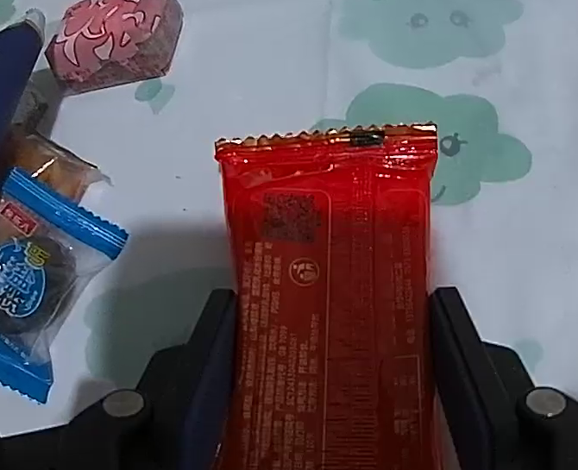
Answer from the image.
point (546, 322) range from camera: 4.7 inches
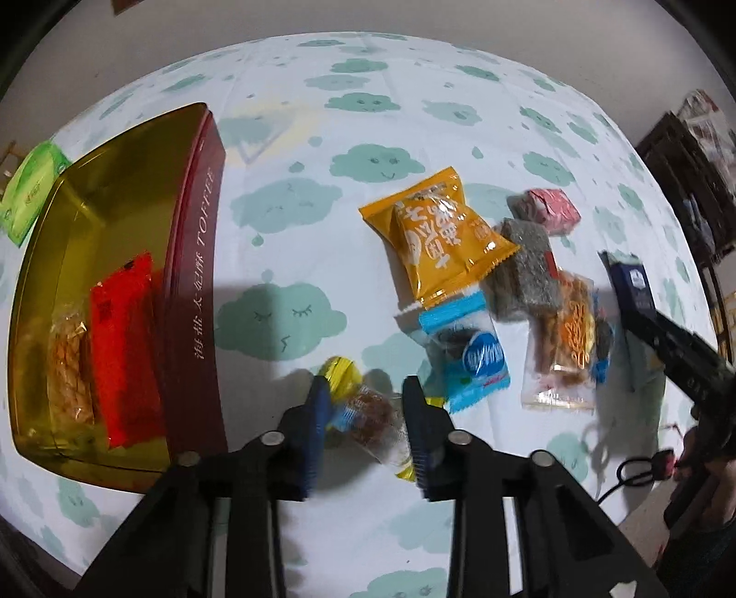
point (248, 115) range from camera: 7.7 inches
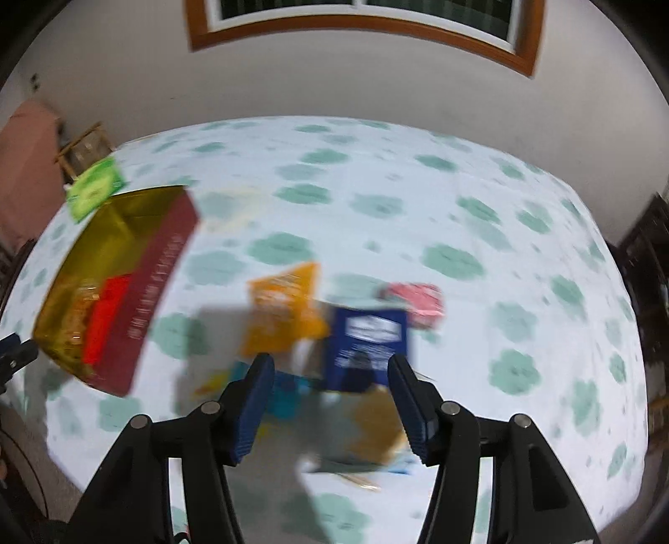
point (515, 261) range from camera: 9.8 inches
